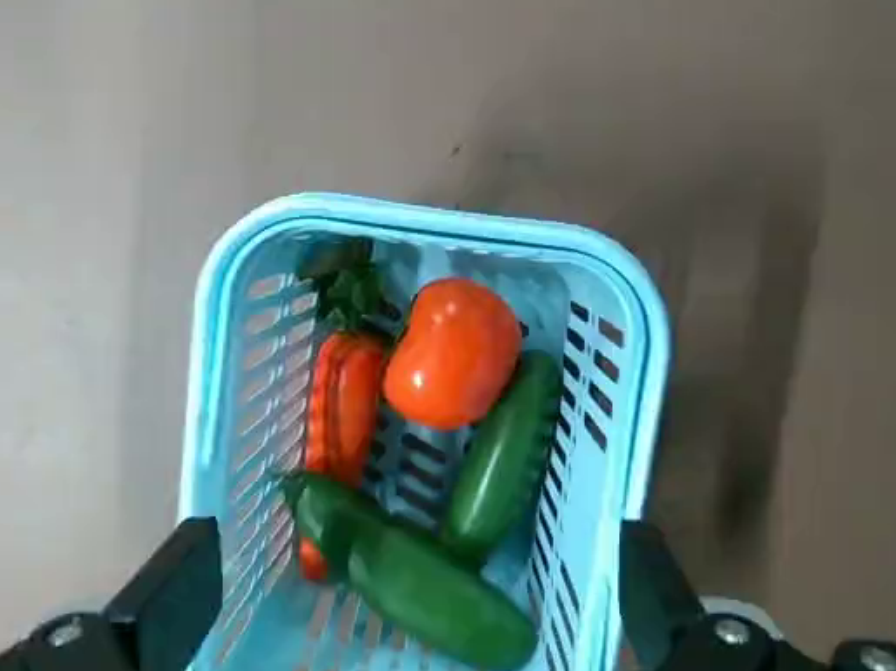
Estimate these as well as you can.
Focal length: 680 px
Which is it in the photo: is the round orange-red tomato located at x=451, y=355 up or down from the rectangular shopping basket located at x=423, y=218?
down

So the gripper opens to 11 centimetres. Is the round orange-red tomato located at x=451, y=355 narrow enough for it?
yes

